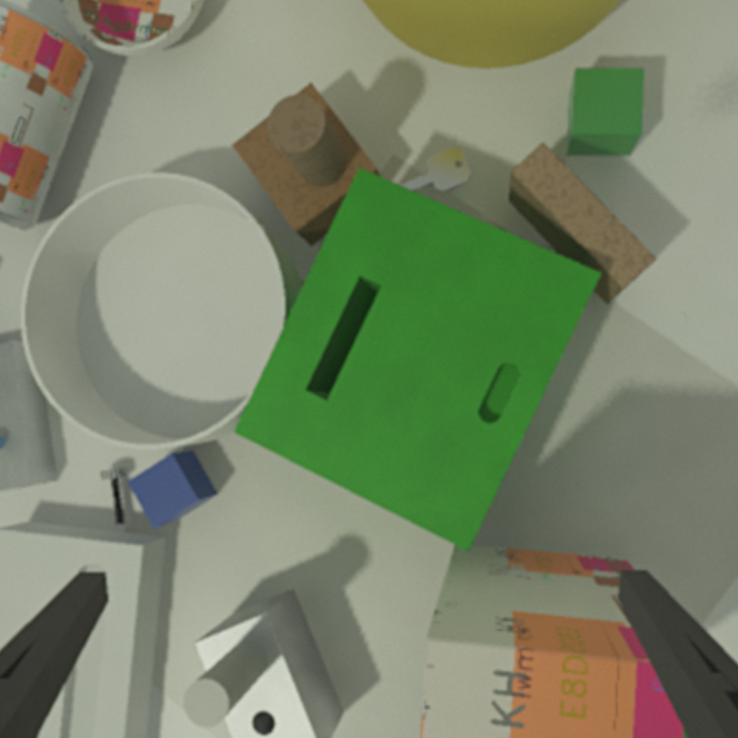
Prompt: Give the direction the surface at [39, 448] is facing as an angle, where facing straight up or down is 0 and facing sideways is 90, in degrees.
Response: 90

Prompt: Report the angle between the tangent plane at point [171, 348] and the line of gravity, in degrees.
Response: 90

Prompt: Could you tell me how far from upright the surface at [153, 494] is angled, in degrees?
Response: 90

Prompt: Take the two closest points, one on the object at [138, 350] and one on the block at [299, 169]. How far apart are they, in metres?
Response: 0.012

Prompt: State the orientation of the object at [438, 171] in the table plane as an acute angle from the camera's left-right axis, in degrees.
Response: 21

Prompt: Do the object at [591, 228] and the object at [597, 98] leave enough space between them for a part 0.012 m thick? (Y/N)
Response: Y.

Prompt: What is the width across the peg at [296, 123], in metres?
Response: 0.027

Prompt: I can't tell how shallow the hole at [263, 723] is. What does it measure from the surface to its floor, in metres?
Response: 0.020

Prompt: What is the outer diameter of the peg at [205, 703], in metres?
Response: 0.020

